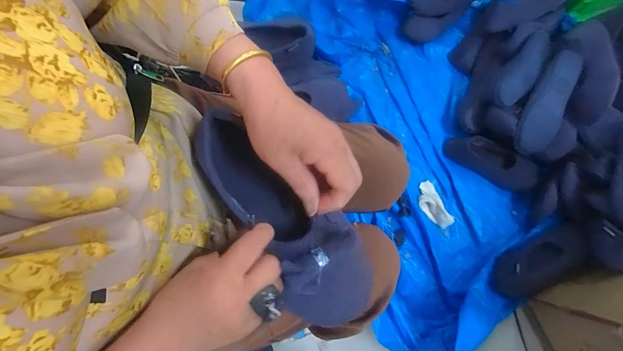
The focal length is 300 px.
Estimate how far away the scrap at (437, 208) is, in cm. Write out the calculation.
Edge pixels: (419, 183), (447, 227)
Real span parallel to the image plane ≈ 14.1 cm
Apparent span = √((447 - 419)² + (227 - 183)²) = 52 px
Depth = focal length × real span / apparent span = 300 × 14.1 / 52 = 81.3 cm
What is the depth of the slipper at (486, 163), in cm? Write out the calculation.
Edge pixels: (447, 139), (536, 184)
Real span parallel to the image plane ≈ 27.5 cm
Apparent span = √((536 - 447)² + (184 - 139)²) = 100 px
Depth = focal length × real span / apparent span = 300 × 27.5 / 100 = 82.5 cm
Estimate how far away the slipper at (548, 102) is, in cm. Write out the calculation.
Edge pixels: (571, 51), (525, 154)
Real span parallel to the image plane ≈ 27.4 cm
Apparent span = √((571 - 525)² + (154 - 51)²) = 113 px
Depth = focal length × real span / apparent span = 300 × 27.4 / 113 = 72.7 cm
